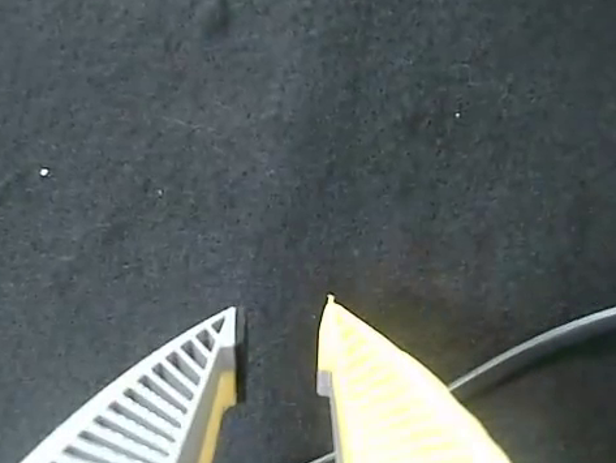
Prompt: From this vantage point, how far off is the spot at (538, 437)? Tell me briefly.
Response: About 12.9 cm.

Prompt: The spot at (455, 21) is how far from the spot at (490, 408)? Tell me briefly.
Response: Straight line: 9.0 cm.

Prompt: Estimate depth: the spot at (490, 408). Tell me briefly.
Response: Estimated at 13.2 cm.

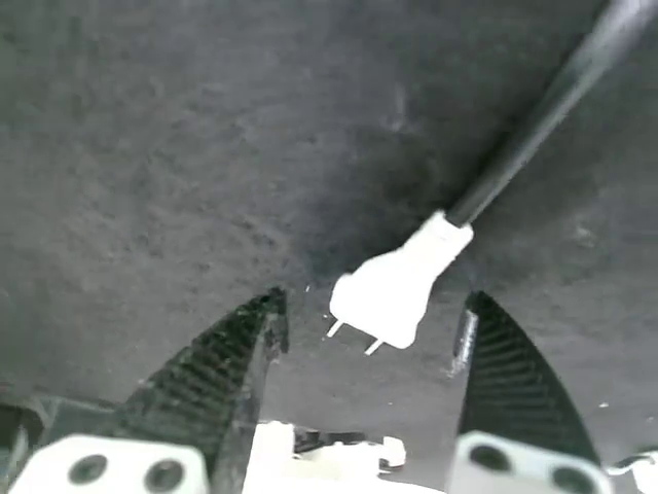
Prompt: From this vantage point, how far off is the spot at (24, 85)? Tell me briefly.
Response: About 8.6 cm.

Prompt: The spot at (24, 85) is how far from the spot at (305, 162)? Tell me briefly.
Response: Straight line: 5.4 cm.

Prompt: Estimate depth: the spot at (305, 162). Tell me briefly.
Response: Estimated at 9.6 cm.

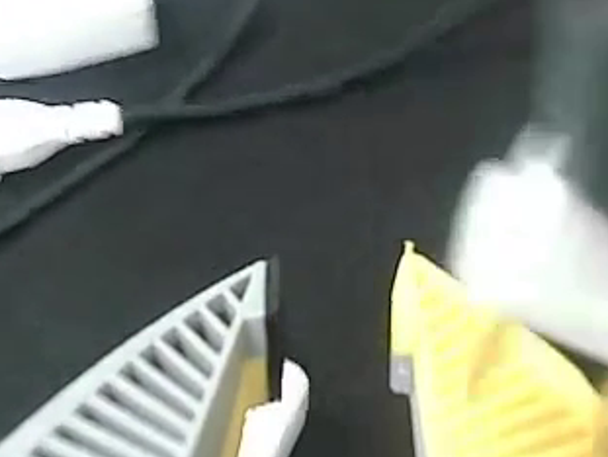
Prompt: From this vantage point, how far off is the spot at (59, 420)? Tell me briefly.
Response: About 9.5 cm.

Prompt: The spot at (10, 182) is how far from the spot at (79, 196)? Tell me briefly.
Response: Straight line: 1.9 cm.

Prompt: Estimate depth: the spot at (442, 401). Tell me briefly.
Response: Estimated at 9.9 cm.

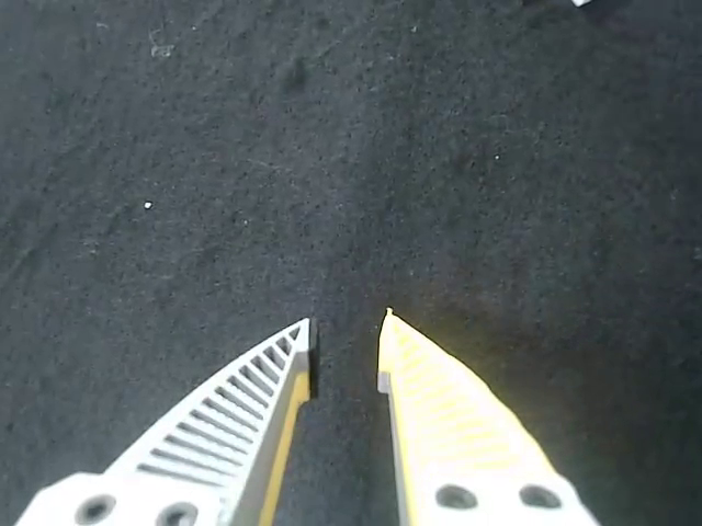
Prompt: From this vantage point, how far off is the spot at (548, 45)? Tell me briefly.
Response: About 14.1 cm.

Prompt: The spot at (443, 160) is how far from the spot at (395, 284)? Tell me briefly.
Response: Straight line: 3.8 cm.

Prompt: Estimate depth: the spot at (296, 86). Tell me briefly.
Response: Estimated at 15.8 cm.

